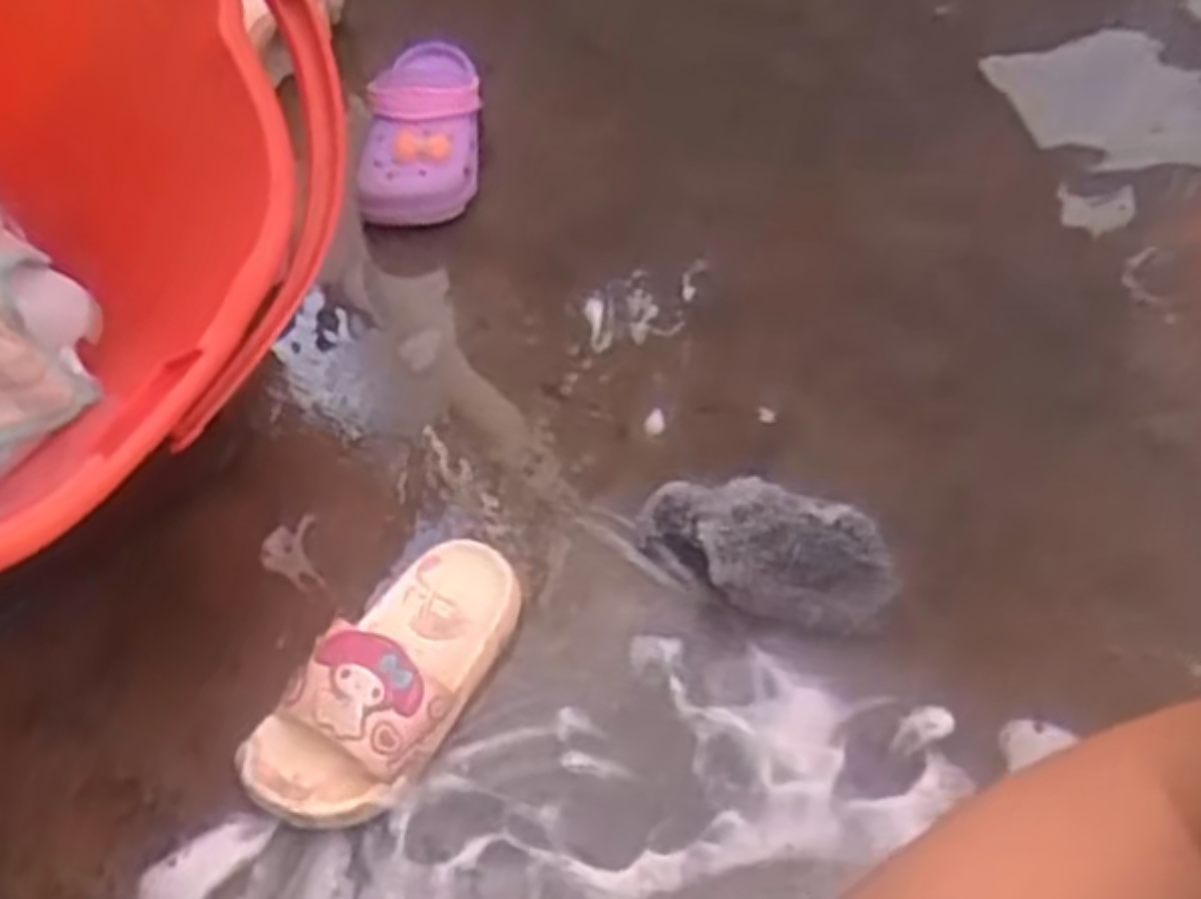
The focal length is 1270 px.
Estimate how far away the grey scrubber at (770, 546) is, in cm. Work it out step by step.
Edge pixels: (641, 510), (897, 590)
Real span across the view ≈ 14.5 cm
Apparent span = √((897 - 641)² + (590 - 510)²) = 268 px
Distance = focal length · real span / apparent span = 1270 · 14.5 / 268 = 68.7 cm
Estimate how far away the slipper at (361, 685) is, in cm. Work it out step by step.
Edge pixels: (488, 546), (285, 820)
Real span across the view ≈ 17.9 cm
Apparent span = √((488 - 285)² + (820 - 546)²) = 341 px
Distance = focal length · real span / apparent span = 1270 · 17.9 / 341 = 66.7 cm
